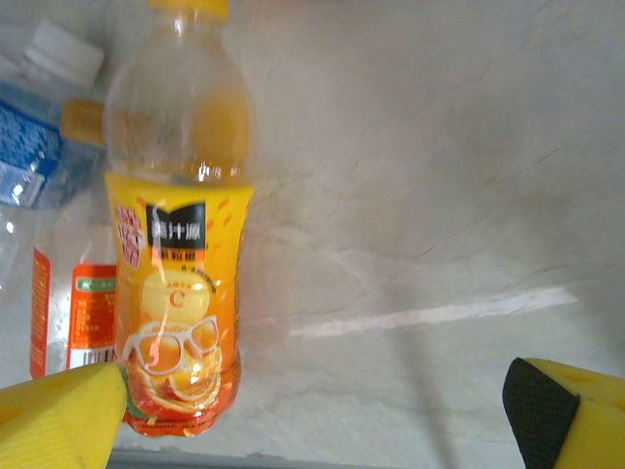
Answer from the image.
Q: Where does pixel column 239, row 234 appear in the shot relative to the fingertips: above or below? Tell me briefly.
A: Pixel column 239, row 234 appears above the fingertips in the shot.
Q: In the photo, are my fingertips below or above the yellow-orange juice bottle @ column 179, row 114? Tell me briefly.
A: The fingertips appear below the yellow-orange juice bottle @ column 179, row 114 in the photo.
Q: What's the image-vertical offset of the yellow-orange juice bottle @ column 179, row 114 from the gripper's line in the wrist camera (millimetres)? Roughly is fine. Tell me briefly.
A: Target offset 48 millimeters up.
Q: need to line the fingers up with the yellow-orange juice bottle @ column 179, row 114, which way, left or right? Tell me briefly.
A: Left, I think.
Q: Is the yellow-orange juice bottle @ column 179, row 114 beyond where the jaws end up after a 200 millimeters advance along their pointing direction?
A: no
